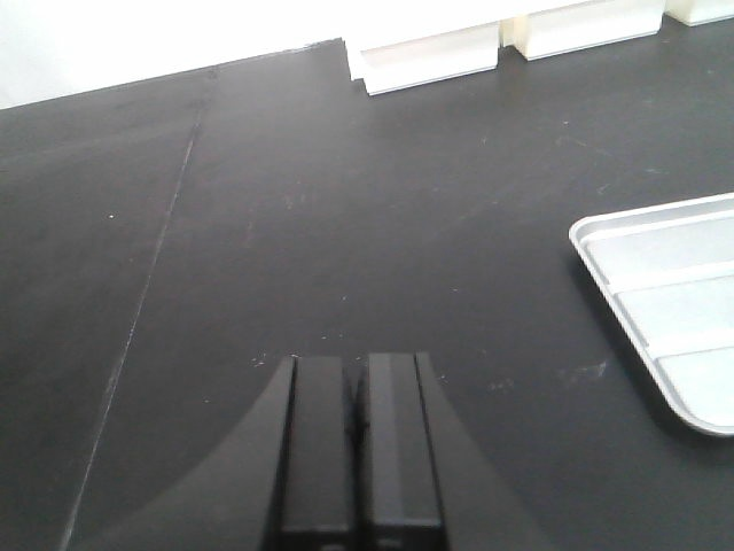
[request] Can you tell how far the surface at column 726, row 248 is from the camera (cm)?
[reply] 30.2 cm
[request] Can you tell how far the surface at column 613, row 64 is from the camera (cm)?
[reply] 51.3 cm
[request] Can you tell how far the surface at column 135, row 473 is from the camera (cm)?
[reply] 26.5 cm
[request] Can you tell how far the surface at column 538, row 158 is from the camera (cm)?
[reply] 41.2 cm
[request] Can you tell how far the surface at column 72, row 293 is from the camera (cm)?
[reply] 38.9 cm
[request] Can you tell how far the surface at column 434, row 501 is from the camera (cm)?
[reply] 7.4 cm
